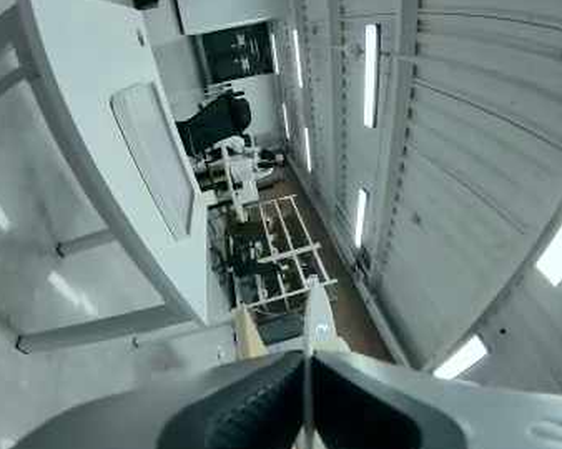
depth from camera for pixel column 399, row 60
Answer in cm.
194.1

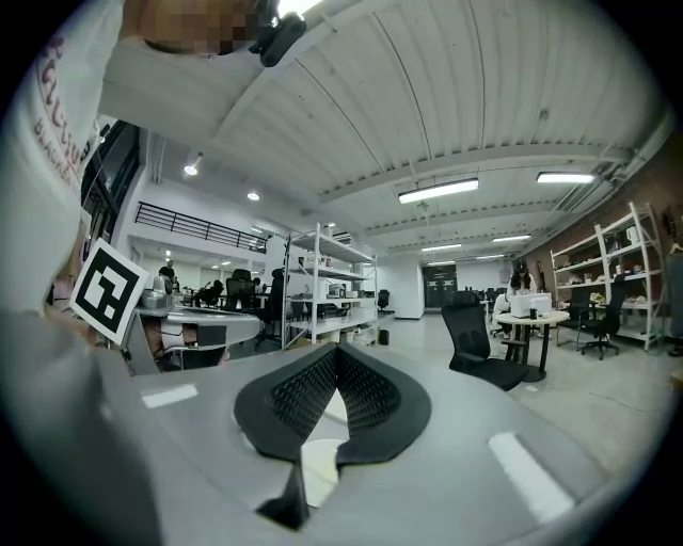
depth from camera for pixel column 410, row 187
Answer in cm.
226.2

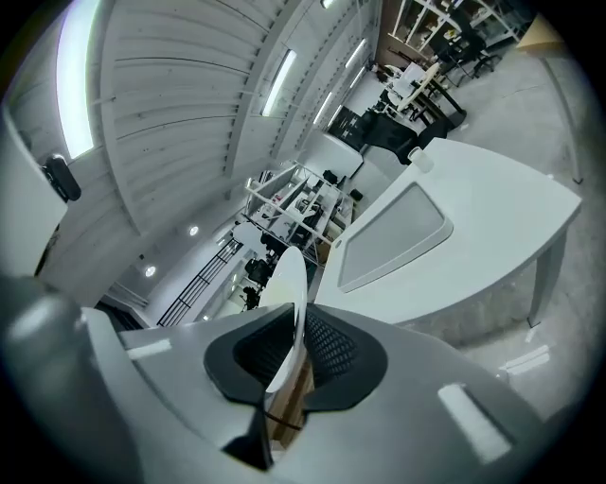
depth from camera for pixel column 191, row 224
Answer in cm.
584.0

